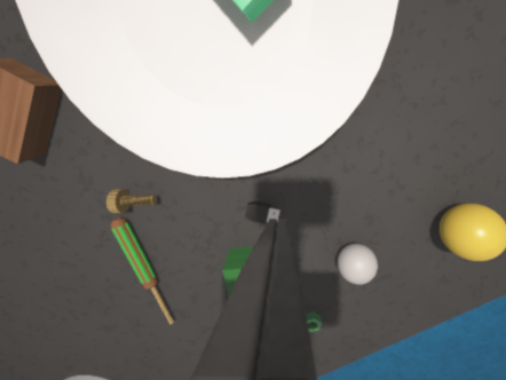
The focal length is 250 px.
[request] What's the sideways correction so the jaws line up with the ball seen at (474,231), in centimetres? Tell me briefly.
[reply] About 13.6cm to the right, I think.
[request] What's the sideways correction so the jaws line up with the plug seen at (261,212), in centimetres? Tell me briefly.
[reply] About 1.6cm to the left, I think.
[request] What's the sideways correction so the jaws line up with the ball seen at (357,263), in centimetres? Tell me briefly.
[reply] About 6.0cm to the right, I think.
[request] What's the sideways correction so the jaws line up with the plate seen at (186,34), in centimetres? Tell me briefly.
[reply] About 6.1cm to the left, I think.
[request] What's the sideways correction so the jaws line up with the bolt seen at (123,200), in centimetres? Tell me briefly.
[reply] About 12.4cm to the left, I think.
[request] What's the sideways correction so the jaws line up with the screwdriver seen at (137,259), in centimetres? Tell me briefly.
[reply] About 12.5cm to the left, I think.
